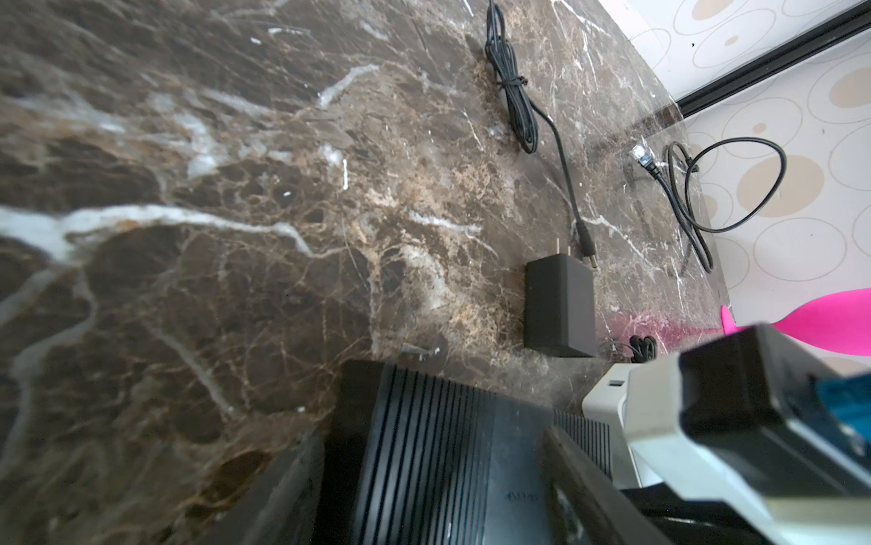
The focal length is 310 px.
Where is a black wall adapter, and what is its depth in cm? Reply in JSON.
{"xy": [560, 309], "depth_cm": 15.9}
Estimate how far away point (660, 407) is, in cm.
9.3
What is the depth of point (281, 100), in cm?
11.4
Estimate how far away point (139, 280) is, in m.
0.081
